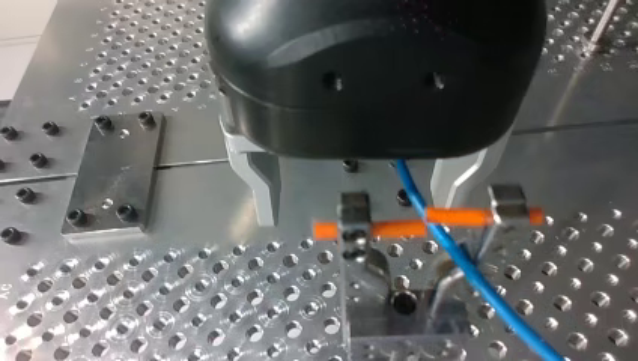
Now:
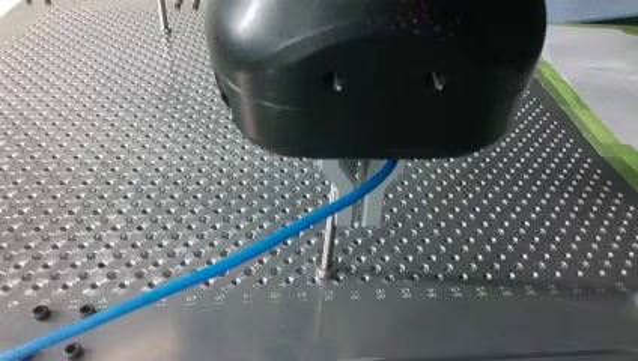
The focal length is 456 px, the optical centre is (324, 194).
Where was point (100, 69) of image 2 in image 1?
out of view
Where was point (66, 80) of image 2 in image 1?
out of view
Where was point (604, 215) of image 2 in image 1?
out of view
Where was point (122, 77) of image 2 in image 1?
out of view
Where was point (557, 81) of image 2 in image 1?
out of view
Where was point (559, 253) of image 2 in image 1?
out of view
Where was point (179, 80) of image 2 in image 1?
out of view
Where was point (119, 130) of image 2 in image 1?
out of view
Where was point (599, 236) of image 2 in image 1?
out of view
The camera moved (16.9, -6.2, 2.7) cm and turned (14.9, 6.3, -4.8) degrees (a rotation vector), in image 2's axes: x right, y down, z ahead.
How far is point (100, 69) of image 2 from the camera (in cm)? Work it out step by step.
Match in image 1: out of view, so can't triangulate
Estimated depth ≈ 59.0 cm
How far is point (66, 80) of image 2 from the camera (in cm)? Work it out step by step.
Match in image 1: out of view, so can't triangulate
Estimated depth ≈ 56.2 cm
